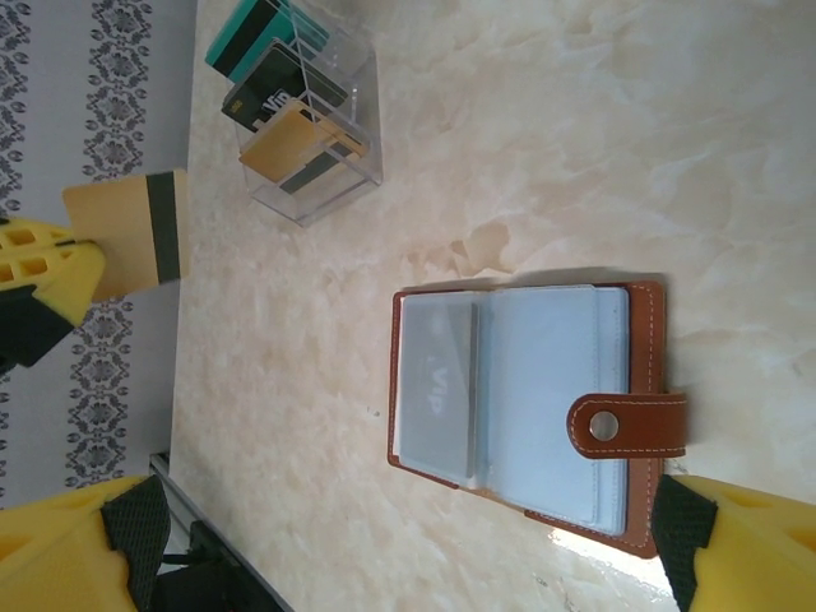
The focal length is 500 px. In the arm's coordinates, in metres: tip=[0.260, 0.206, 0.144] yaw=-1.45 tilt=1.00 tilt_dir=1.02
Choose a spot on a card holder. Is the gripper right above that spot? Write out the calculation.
Card holder: at (650, 415)
Where the gripper would land: (680, 437)
Error right in the picture ≈ -0.006 m
Error up in the picture ≈ 0.008 m
Picture right, in the arm's axes = (cos(yaw), sin(yaw)) = (cos(-1.45), sin(-1.45)) = (0.121, -0.993)
Picture up, in the arm's axes = (-sin(yaw), cos(yaw)) = (0.993, 0.121)
Move = error right * picture right + error up * picture up = -0.006 * (0.121, -0.993) + 0.008 * (0.993, 0.121) = (0.007, 0.007) m
New position = tip + move = (0.260, 0.206) + (0.007, 0.007) = (0.267, 0.213) m
Distance to move = sqrt(0.007^2 + 0.007^2) = 0.010 m
Lined up (within 0.02 m)? 0.010 < 0.02, so yes
